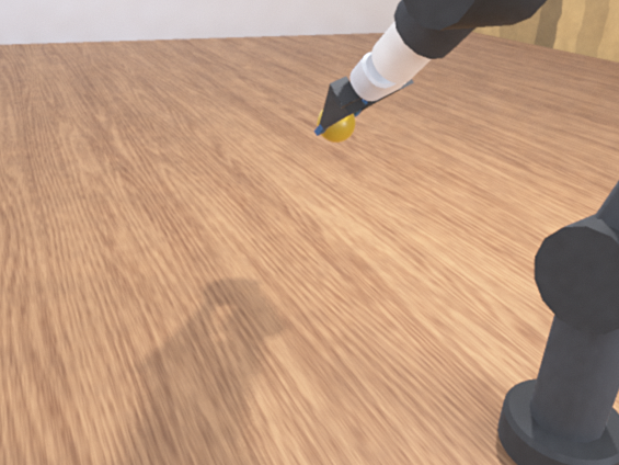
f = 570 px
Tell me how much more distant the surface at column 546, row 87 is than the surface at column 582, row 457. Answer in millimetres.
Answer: Approximately 1406 millimetres.
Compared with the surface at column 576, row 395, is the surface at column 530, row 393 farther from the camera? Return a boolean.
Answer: True
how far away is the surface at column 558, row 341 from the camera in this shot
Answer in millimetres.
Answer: Approximately 439 millimetres.
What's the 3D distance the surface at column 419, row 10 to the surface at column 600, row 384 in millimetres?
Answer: Approximately 310 millimetres.
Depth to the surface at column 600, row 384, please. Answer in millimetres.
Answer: Approximately 428 millimetres.
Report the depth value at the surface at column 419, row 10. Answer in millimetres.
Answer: Approximately 420 millimetres.
